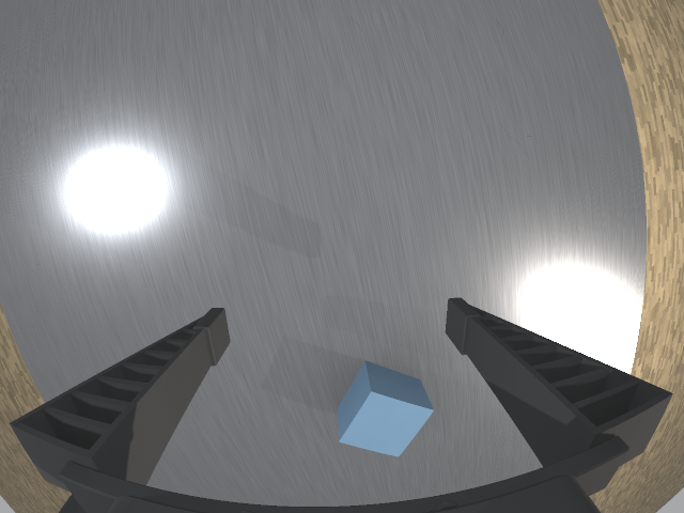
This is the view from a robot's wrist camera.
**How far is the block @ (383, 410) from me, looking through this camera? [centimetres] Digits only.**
17.1

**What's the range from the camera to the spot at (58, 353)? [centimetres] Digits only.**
19.8

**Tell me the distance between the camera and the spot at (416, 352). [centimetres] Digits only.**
20.3

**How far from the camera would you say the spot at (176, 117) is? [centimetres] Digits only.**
16.7

